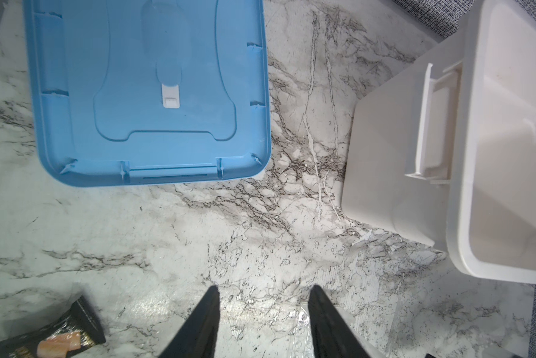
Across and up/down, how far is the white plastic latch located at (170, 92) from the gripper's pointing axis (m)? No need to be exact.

left 0.11, up 0.07

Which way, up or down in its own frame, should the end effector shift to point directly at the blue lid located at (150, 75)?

up

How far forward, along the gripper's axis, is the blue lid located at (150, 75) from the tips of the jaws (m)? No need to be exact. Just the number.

0.20

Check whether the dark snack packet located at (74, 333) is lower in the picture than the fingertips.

yes

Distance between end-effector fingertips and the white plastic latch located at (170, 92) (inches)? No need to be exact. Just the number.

9

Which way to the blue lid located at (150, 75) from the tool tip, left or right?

left

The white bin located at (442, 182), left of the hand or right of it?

right

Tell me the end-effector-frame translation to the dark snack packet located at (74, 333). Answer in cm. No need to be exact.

left 19, down 12, forward 6

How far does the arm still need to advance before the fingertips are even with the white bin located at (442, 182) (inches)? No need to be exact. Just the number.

4

